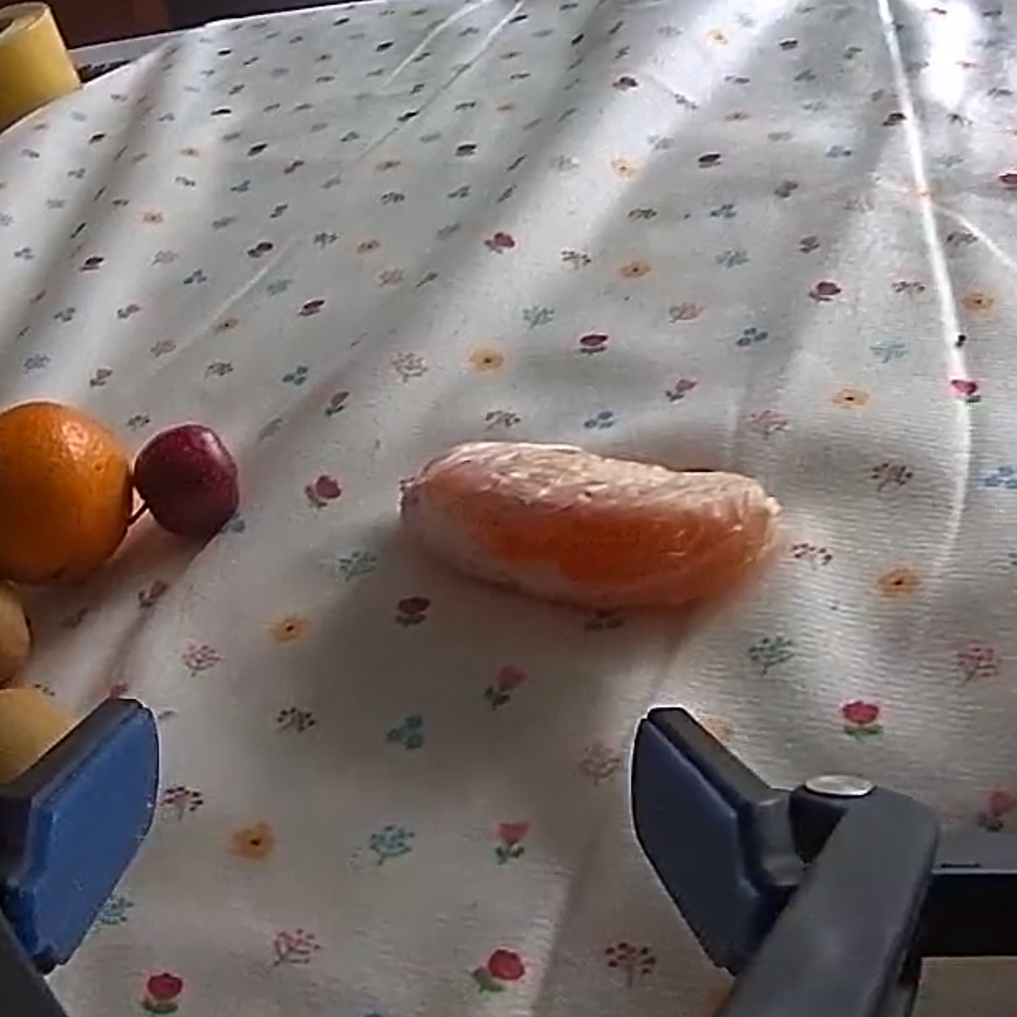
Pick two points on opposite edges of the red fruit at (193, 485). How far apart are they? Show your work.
Real size ≈ 2.5 cm
Opposite edges: (157, 434), (223, 528)
Apparent size = √((223 - 157)² + (528 - 434)²) = 115 px
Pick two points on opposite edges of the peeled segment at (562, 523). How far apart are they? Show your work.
Real size ≈ 7.2 cm
Opposite edges: (402, 496), (761, 557)
Apparent size = √((761 - 402)² + (557 - 496)²) = 364 px
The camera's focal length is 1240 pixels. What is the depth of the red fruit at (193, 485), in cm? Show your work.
Distance = focal length · real size / apparent size = 1240 · 2.5 / 115 = 27.0 cm
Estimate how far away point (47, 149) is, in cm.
47.5
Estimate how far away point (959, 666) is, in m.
0.192
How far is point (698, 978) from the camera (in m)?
0.164
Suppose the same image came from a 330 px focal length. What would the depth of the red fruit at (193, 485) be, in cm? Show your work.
Distance = focal length · real size / apparent size = 330 · 2.5 / 115 = 7.2 cm
